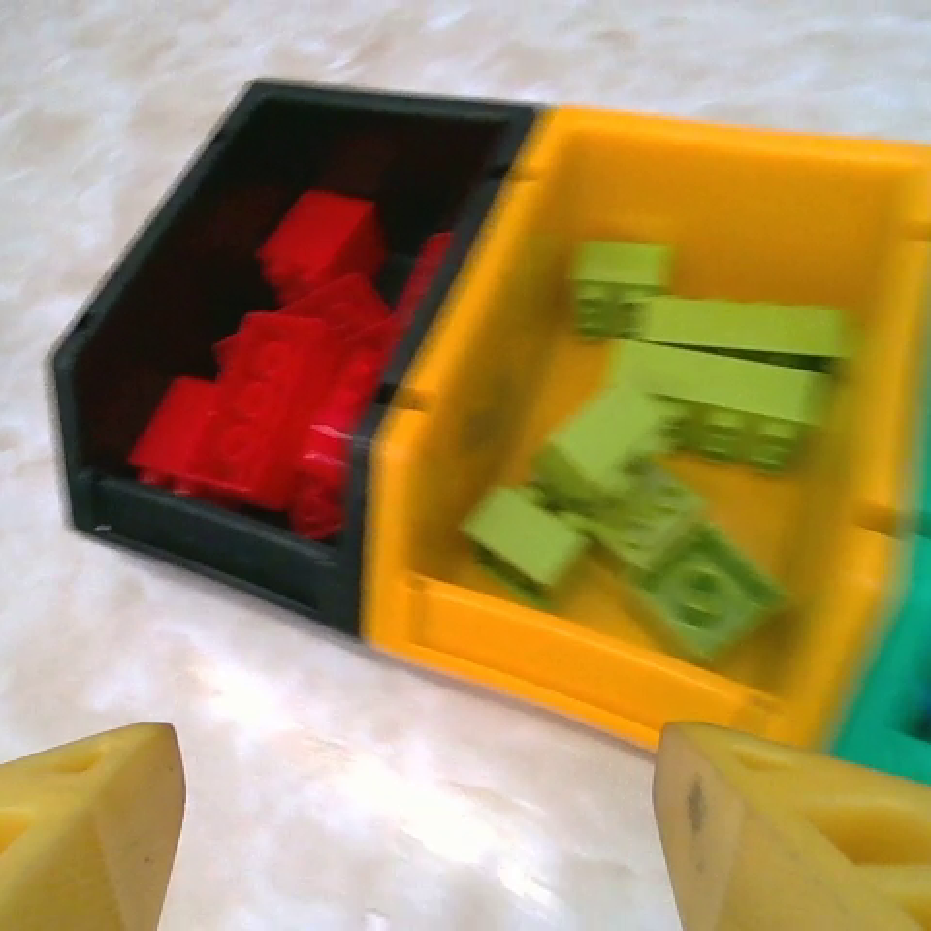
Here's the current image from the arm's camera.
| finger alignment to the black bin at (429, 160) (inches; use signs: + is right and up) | [0, 2] |
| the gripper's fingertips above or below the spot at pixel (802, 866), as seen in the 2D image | above |
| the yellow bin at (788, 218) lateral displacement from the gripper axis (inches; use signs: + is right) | 5 |
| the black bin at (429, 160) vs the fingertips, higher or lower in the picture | higher |
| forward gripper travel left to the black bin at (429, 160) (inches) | 9 |
